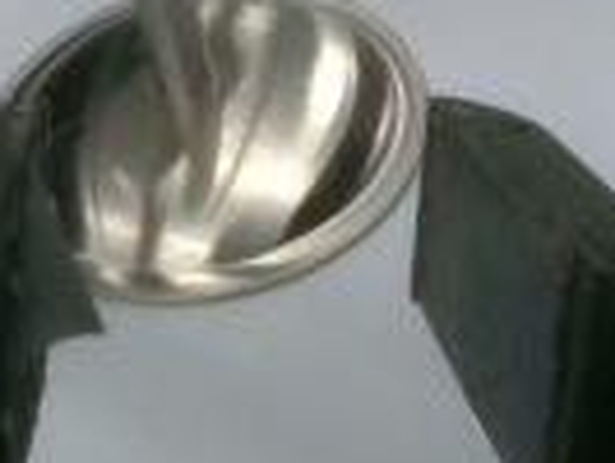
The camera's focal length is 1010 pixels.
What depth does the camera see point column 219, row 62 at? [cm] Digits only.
33.2

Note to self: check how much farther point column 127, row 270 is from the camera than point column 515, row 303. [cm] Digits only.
19.8

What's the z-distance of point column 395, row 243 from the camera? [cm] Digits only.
28.8

